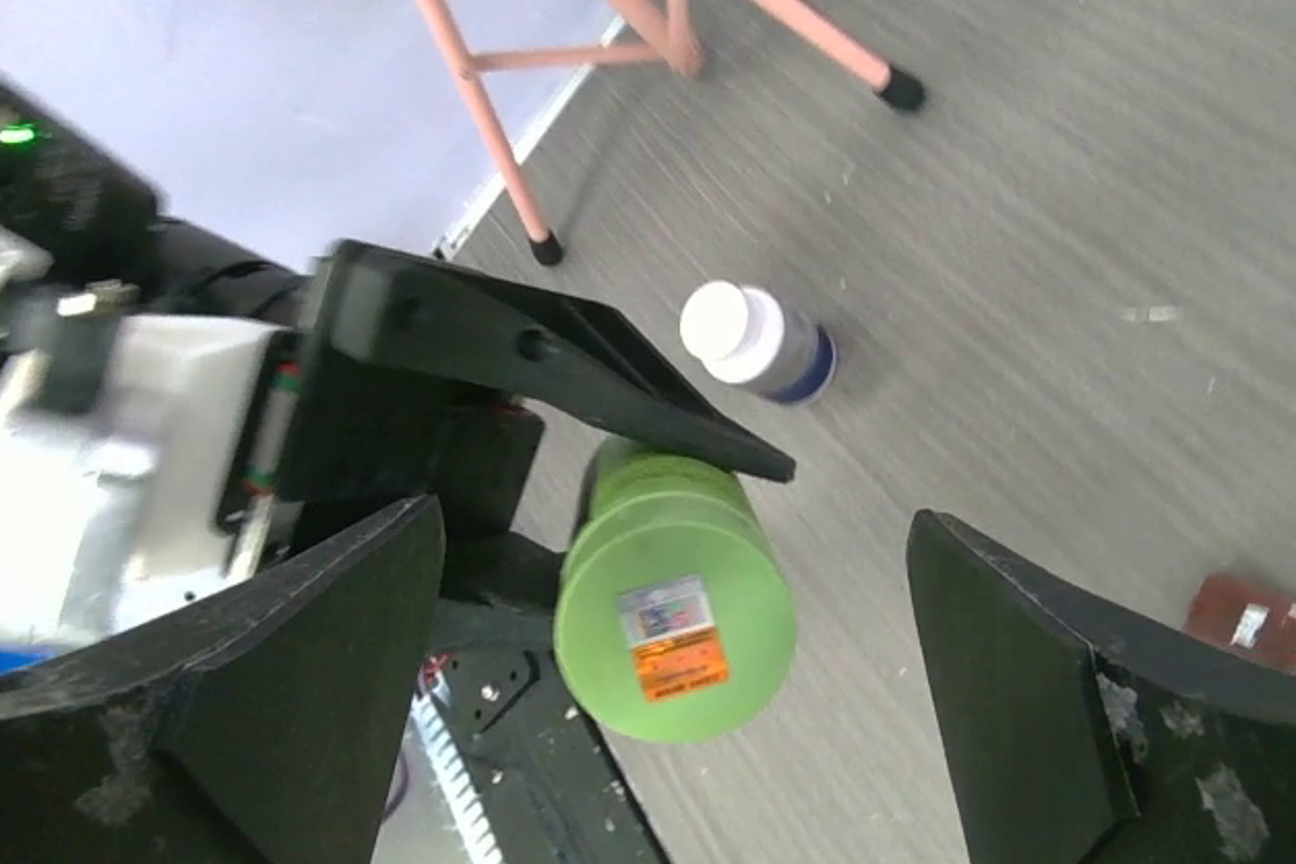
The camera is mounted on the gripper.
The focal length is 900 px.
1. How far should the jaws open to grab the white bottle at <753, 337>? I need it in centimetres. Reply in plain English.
It measures about 5.0 cm.
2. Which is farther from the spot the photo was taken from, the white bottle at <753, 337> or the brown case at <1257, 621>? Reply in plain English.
The farther one is the white bottle.
